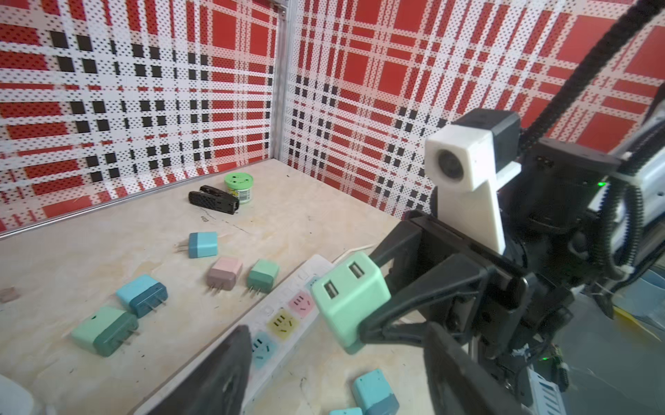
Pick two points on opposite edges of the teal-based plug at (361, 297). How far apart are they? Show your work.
Real size ≈ 3.8 cm
Opposite edges: (326, 323), (384, 281)
Size in the image = sqrt((384 - 326)^2 + (323 - 281)^2) = 72 px
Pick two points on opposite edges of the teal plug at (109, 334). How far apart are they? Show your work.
Real size ≈ 4.8 cm
Opposite edges: (91, 316), (120, 345)
Size in the image = sqrt((120 - 91)^2 + (345 - 316)^2) = 41 px
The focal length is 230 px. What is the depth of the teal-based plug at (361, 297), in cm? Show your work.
Depth = focal length * real size / size in the image = 230 * 3.8 / 72 = 12.1 cm
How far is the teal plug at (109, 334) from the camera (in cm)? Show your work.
Depth = focal length * real size / size in the image = 230 * 4.8 / 41 = 26.9 cm
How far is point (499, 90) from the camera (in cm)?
54.7
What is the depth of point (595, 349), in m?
0.445
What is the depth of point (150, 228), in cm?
45.5
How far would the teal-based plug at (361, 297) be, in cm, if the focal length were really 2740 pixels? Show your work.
Depth = focal length * real size / size in the image = 2740 * 3.8 / 72 = 144.6 cm
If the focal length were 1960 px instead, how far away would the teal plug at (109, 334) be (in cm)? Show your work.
Depth = focal length * real size / size in the image = 1960 * 4.8 / 41 = 229.5 cm
